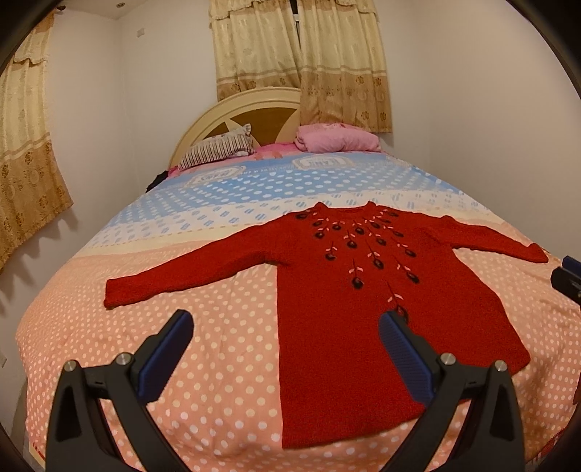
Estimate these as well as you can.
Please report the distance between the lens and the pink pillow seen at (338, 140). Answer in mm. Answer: 1320 millimetres.
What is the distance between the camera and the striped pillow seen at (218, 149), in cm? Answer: 153.6 centimetres.
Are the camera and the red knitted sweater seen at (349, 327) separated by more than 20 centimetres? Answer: Yes.
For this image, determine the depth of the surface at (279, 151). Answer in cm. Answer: 148.6 centimetres.
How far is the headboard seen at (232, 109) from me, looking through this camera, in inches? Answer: 63.4 inches.
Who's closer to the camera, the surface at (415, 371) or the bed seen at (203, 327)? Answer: The surface at (415, 371).
